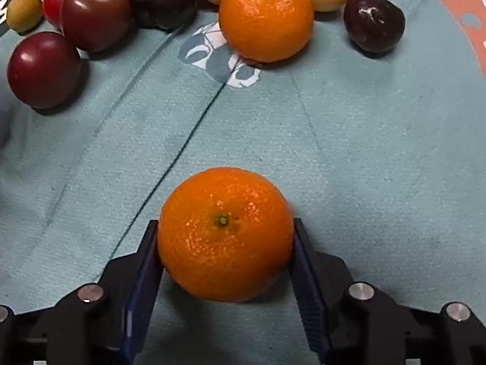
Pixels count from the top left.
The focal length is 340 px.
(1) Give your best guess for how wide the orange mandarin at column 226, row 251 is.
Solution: I'd say 4.2 cm.
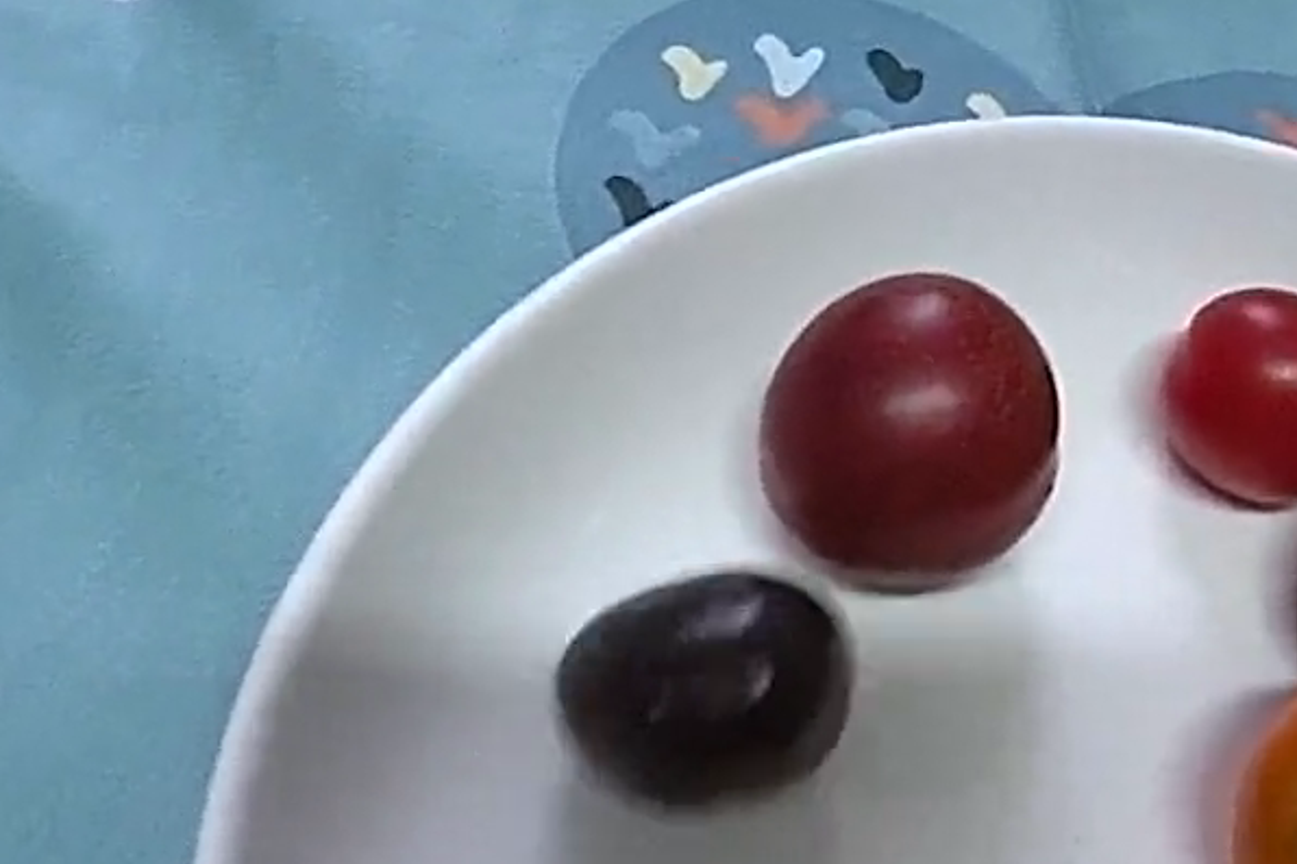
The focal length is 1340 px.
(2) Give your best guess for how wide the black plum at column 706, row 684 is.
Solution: I'd say 3.4 cm.
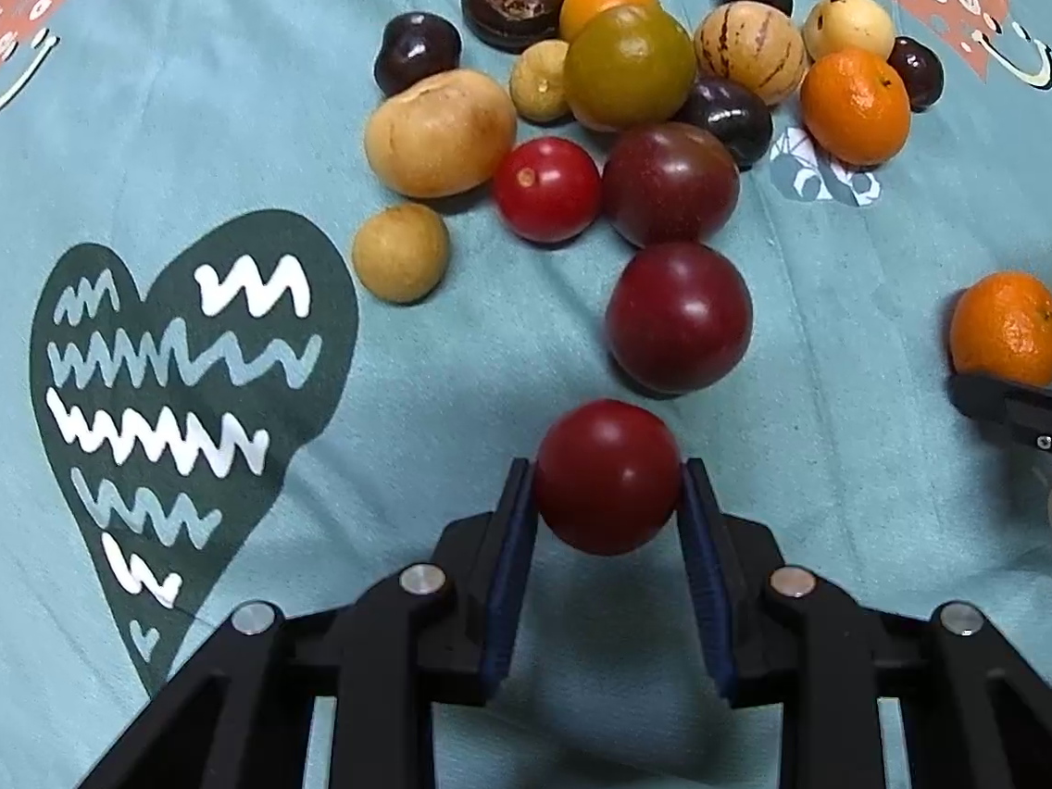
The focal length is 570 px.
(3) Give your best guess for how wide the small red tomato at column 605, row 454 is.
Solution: I'd say 2.9 cm.
